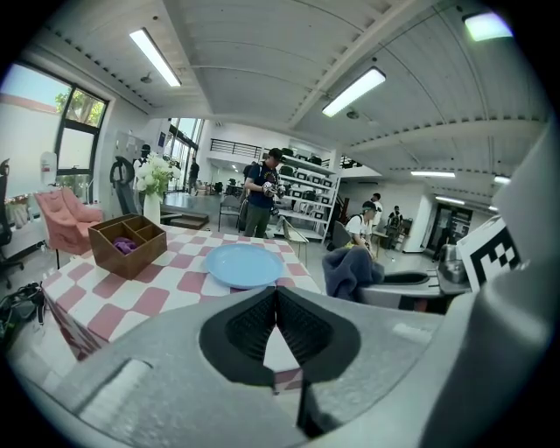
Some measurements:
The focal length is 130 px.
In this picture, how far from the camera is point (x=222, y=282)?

32.5 centimetres

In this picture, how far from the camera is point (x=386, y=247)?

401.7 centimetres

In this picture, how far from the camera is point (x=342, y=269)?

15.3 centimetres

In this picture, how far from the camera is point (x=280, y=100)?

205.8 centimetres

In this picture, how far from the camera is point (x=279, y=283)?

38.2 centimetres

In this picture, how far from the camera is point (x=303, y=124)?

281.3 centimetres

